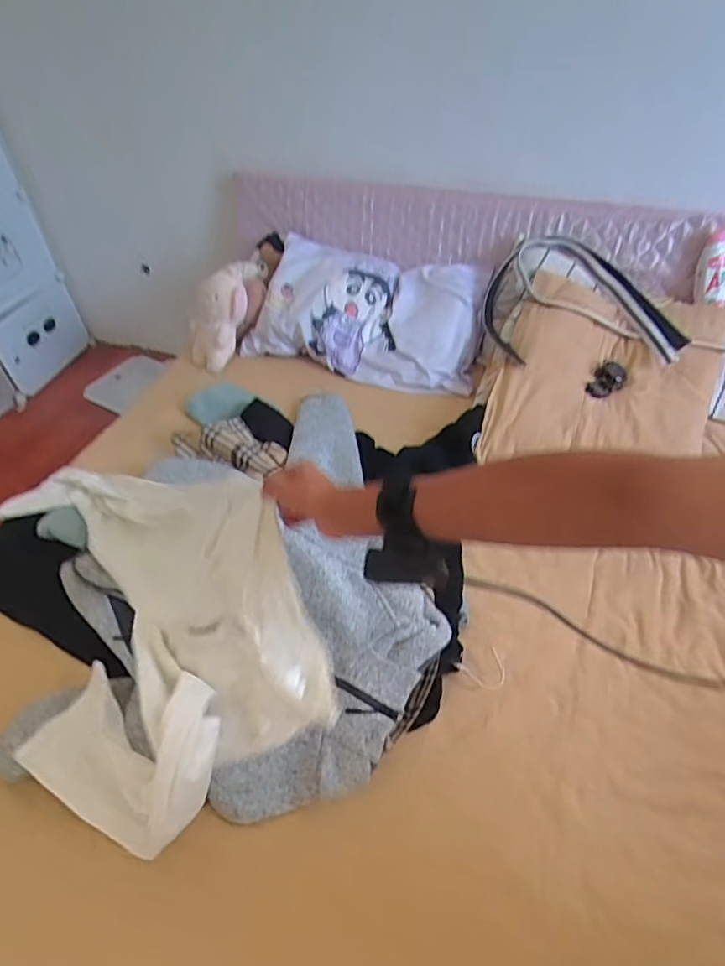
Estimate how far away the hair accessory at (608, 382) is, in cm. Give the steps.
Edges: (620, 364), (591, 397)
Real size ≈ 9.7 cm
Size in the image = sqrt((620 - 591)^2 + (397 - 364)^2) = 44 px
Focal length ≈ 560 px
Depth = focal length * real size / size in the image = 560 * 9.7 / 44 = 123.5 cm
